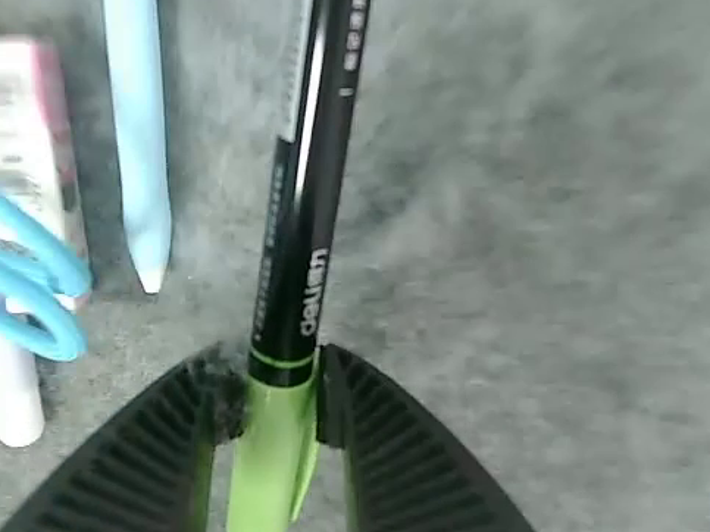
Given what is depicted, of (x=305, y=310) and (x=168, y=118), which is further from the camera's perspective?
(x=168, y=118)

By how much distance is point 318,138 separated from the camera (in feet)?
0.339

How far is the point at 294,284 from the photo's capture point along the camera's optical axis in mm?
113

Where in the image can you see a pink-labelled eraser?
[8,125]

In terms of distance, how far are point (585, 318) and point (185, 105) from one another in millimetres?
115

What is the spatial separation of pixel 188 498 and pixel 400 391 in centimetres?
4.1

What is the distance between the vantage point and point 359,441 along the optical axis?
10.6cm

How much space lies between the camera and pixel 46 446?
17.3 centimetres

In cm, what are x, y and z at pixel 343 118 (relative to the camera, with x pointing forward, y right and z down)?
(10.3, -0.2, -2.3)

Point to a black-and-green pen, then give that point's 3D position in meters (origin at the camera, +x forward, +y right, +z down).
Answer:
(315, 155), at (0.104, -0.006, -0.018)

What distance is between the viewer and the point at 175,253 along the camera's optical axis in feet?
0.531

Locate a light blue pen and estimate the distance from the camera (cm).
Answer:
[133,68], 14.2 cm

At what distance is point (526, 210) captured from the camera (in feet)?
0.547

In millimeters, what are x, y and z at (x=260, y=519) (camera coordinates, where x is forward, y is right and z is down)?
(133, -19, 51)

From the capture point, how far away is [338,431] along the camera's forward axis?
11.6cm

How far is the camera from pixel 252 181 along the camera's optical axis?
15.9cm

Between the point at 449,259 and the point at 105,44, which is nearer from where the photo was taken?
the point at 105,44

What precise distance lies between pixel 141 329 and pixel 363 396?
7.5 cm

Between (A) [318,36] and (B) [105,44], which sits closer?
(A) [318,36]

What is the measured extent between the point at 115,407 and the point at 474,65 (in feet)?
0.408
